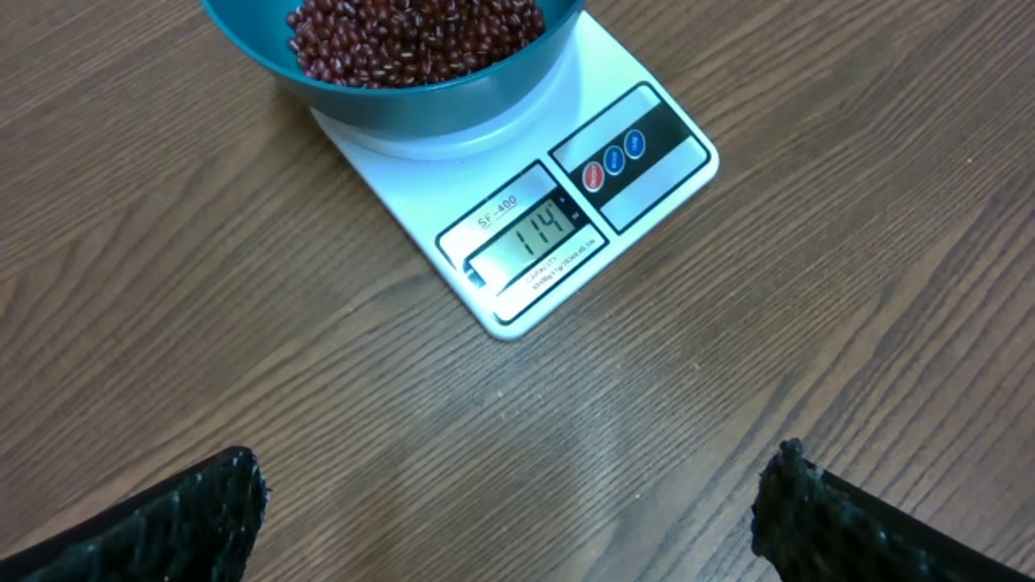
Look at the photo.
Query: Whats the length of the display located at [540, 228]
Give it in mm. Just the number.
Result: 51
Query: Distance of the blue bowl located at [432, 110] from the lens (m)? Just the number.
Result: 0.201
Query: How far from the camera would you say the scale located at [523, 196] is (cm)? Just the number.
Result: 26.1
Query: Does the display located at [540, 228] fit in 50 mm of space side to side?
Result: Yes
